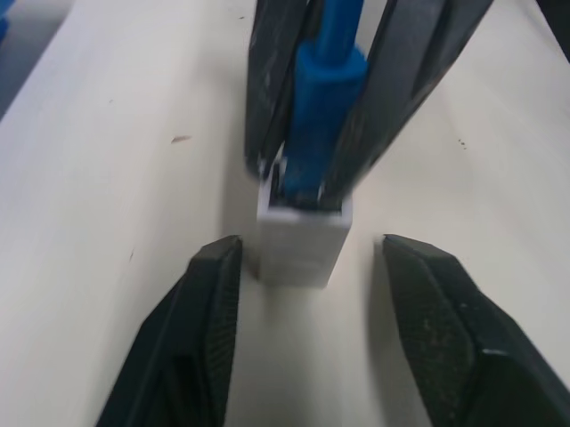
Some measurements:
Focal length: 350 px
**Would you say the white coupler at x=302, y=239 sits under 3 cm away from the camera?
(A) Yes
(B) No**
(B) No

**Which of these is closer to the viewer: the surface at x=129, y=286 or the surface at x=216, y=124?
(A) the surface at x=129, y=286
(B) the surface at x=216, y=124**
(A) the surface at x=129, y=286

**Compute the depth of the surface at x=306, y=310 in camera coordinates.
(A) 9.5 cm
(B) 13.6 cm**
(A) 9.5 cm

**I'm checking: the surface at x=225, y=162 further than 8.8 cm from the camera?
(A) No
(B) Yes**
(B) Yes

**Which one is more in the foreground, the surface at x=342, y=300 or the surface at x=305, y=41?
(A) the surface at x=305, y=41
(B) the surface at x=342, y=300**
(A) the surface at x=305, y=41

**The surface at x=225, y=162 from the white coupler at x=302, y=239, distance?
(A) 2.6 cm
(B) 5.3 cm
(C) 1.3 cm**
(B) 5.3 cm

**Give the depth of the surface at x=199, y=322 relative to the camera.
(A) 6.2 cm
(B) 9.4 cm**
(A) 6.2 cm

